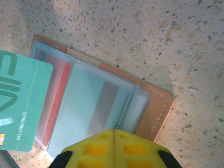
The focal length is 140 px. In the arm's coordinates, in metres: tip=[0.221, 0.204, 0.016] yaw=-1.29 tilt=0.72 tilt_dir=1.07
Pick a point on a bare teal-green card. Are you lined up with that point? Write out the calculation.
Bare teal-green card: at (20, 105)
Going straight down, the gripper lands at: (121, 132)
Offset right in the image ≈ -0.081 m
Offset up in the image ≈ 0.019 m
Image right, in the arm's axes = (cos(yaw), sin(yaw)) = (cos(-1.29), sin(-1.29)) = (0.277, -0.961)
Image up, in the arm's axes = (-sin(yaw), cos(yaw)) = (0.961, 0.277)
Move = offset right · image right + offset up · image up = -0.081 · (0.277, -0.961) + 0.019 · (0.961, 0.277) = (-0.004, 0.083) m
New position = tip + move = (0.221, 0.204) + (-0.004, 0.083) = (0.217, 0.287) m
Length of the move = √((-0.004)² + 0.083²) = 0.083 m
Lined up (within 0.02 m)? 0.083 ≥ 0.02, so no
